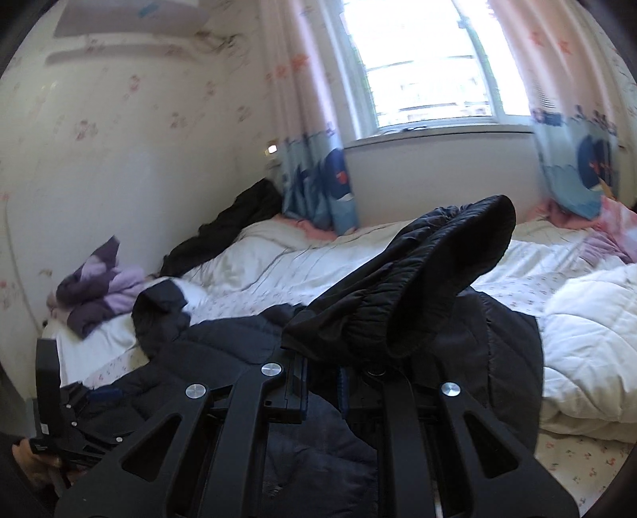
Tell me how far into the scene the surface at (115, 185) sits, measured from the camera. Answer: ~68 centimetres
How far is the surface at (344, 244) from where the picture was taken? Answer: ~86 centimetres
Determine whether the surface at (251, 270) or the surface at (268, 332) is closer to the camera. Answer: the surface at (268, 332)
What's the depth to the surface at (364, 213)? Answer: ~98 centimetres
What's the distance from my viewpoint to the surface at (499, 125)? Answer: ~62 centimetres
